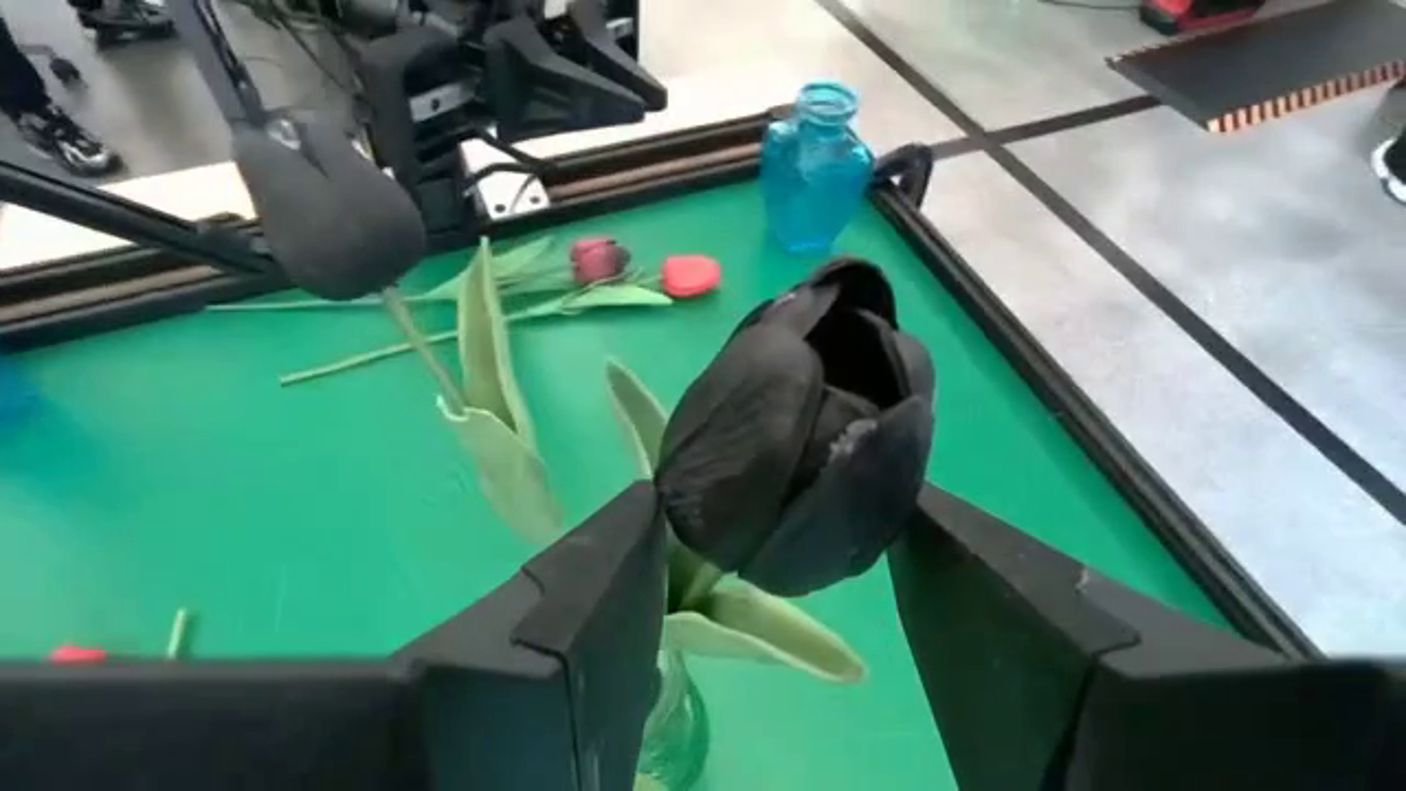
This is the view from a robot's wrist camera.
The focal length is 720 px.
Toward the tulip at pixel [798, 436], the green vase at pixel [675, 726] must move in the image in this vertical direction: up.
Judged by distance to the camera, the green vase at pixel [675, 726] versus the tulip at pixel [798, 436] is farther.
